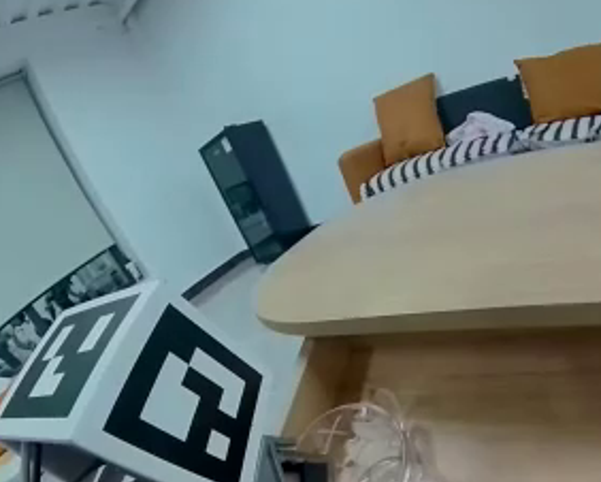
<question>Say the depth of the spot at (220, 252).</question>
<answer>About 3213 mm.</answer>
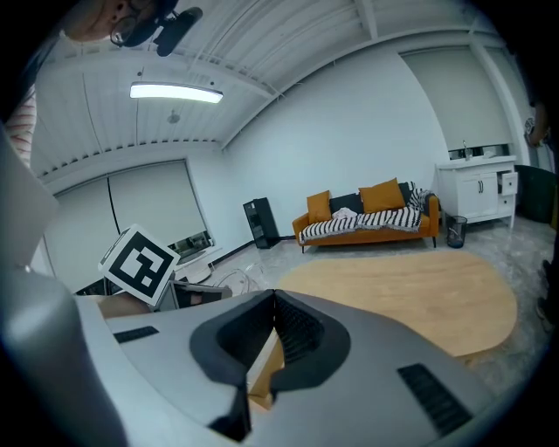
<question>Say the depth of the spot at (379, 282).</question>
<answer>About 417 mm.</answer>
